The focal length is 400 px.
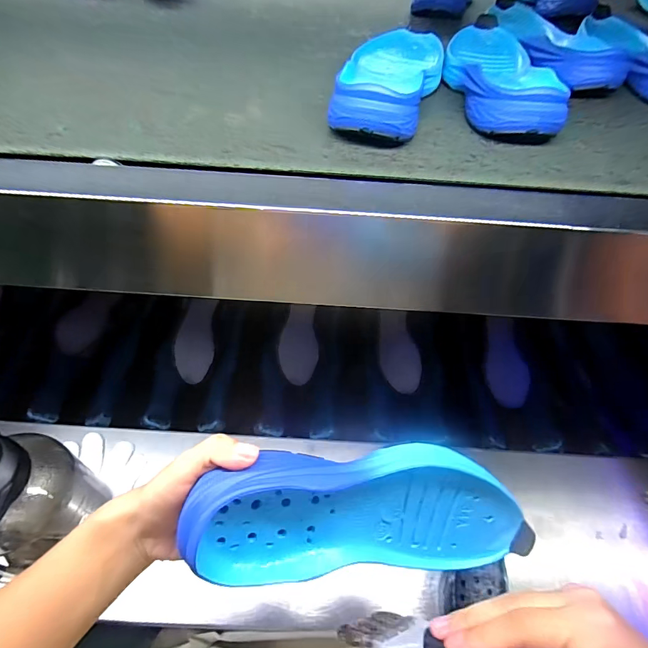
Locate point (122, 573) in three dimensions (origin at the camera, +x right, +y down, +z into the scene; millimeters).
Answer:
(-133, 164, 251)

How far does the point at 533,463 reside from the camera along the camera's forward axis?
0.593 m

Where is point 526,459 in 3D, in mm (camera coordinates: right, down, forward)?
(304, 204, 596)

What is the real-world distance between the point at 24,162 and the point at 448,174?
1.082 feet

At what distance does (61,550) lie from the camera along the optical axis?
0.244 metres

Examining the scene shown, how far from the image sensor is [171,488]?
23.9cm

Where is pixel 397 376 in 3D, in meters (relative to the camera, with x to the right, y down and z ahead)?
(0.131, 0.096, 0.711)

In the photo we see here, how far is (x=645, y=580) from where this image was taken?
0.511 metres

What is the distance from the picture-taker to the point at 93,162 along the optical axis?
31.4 centimetres

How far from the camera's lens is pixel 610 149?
1.200 feet

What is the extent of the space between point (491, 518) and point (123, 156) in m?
0.396

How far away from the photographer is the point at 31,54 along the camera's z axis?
16.97 inches

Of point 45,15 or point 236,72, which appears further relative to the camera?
point 45,15

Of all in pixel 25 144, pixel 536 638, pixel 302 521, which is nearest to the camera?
pixel 536 638

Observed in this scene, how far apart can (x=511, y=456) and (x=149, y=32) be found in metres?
0.746

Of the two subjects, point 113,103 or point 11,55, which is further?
point 11,55

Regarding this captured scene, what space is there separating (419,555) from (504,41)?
542 millimetres

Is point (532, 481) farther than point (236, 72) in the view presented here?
Yes

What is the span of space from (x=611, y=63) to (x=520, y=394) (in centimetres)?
48.4

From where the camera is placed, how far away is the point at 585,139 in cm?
37.5

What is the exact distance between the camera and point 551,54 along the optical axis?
437 millimetres

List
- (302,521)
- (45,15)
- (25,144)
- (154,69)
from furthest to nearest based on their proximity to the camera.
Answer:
(45,15) → (154,69) → (25,144) → (302,521)
